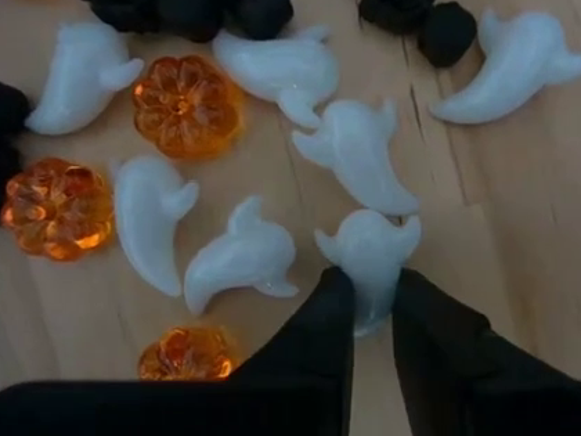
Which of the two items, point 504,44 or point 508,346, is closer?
point 508,346

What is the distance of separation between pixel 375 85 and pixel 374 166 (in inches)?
0.78

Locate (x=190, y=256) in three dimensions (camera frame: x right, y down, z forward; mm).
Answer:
(-24, 9, 112)

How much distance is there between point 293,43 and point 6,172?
0.237 ft

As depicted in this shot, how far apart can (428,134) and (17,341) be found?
112 mm

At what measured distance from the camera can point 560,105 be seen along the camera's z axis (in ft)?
0.33

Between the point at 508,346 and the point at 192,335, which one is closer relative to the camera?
the point at 508,346

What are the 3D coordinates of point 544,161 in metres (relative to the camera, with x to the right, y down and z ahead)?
(0.061, -0.014, 0.101)

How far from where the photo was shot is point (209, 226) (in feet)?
0.36

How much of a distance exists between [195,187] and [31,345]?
0.191 ft

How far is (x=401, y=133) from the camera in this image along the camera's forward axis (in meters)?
0.10

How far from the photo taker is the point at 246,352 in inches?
4.43

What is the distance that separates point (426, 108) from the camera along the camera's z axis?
4.06 inches

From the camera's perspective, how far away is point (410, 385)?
9.0 cm

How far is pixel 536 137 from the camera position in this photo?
101 millimetres

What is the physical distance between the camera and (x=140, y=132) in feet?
0.34

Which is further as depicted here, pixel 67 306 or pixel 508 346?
pixel 67 306
